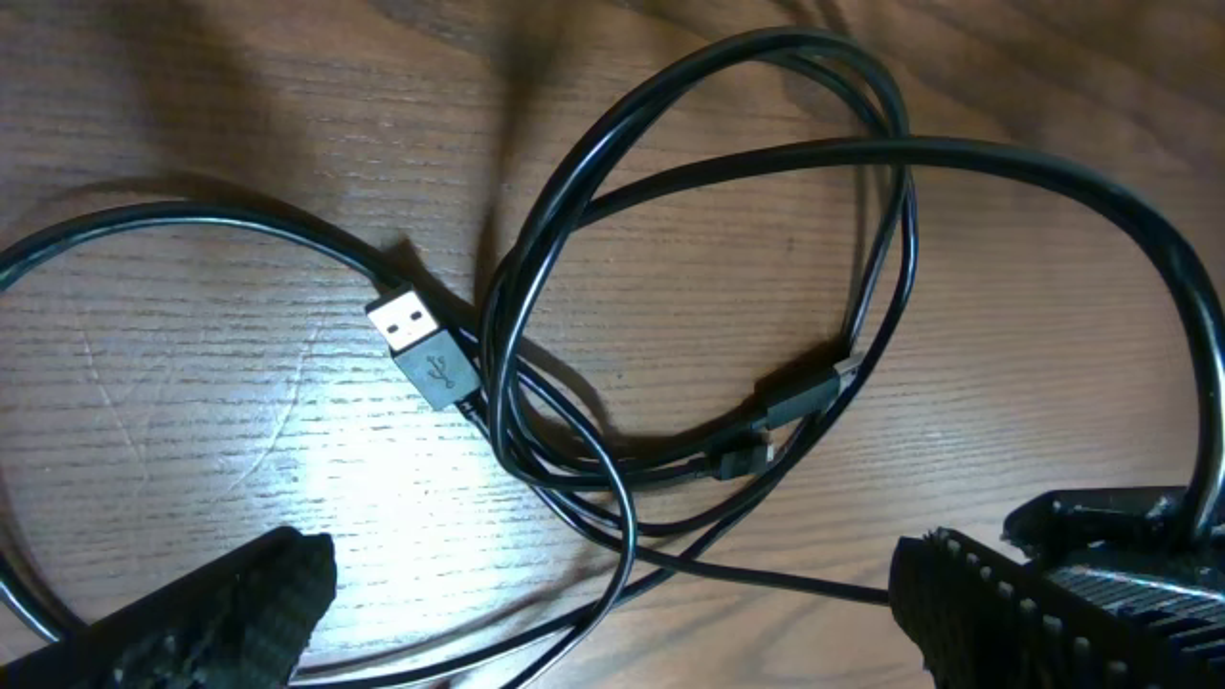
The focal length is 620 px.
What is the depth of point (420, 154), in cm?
14.1
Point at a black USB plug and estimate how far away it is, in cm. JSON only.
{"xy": [427, 355], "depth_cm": 14.8}
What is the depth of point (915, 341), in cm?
23.2
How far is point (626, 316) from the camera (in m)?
0.179
